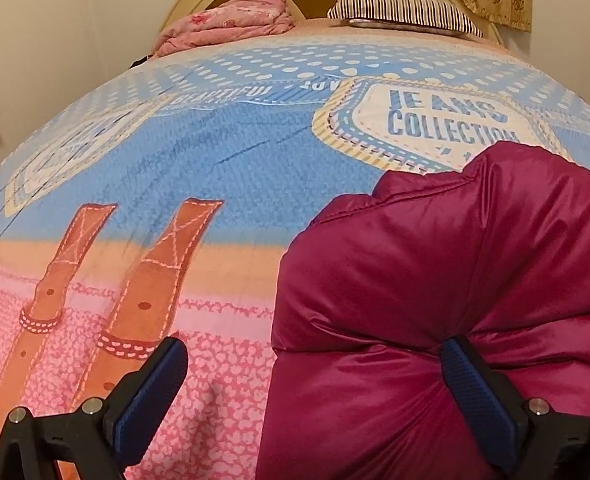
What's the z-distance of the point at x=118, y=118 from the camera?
45.9 centimetres
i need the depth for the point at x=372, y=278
10.1 centimetres
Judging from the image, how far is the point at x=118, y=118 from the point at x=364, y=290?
54.5 centimetres
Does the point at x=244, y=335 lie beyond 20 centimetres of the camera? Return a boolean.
False
